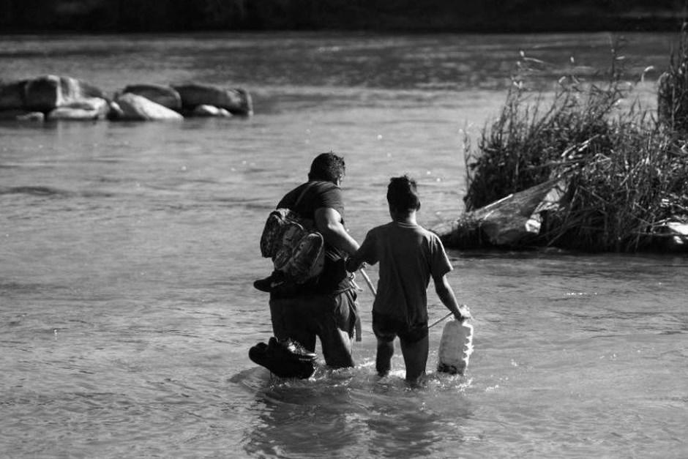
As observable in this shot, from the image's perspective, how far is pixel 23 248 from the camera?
982 inches

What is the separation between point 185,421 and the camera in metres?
14.0

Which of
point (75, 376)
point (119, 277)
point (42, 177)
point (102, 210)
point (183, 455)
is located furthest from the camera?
point (42, 177)

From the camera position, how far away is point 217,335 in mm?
17937

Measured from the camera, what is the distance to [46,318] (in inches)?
749

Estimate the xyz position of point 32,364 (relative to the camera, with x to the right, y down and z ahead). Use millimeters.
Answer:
(-1998, 864, 16406)

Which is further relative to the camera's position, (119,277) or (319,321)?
(119,277)

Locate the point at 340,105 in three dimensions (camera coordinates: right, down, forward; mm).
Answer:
(-74, -2775, 57375)

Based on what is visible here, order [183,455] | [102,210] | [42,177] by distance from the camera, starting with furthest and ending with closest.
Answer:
[42,177] > [102,210] > [183,455]

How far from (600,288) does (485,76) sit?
50477 millimetres

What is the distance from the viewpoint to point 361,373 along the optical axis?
1522 cm

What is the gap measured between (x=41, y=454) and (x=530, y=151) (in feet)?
45.0

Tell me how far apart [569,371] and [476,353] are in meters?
1.10

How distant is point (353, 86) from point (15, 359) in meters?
52.6

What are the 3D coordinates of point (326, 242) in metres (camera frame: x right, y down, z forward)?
(-0.09, 0.07, 14.00)

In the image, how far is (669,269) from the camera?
22672mm

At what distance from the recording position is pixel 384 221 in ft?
90.3

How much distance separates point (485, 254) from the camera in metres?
24.4

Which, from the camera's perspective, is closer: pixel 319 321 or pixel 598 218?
pixel 319 321

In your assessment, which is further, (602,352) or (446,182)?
(446,182)

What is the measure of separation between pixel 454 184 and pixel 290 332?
19.1 meters

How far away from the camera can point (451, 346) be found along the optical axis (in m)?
14.7

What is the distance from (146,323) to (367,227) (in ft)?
27.7
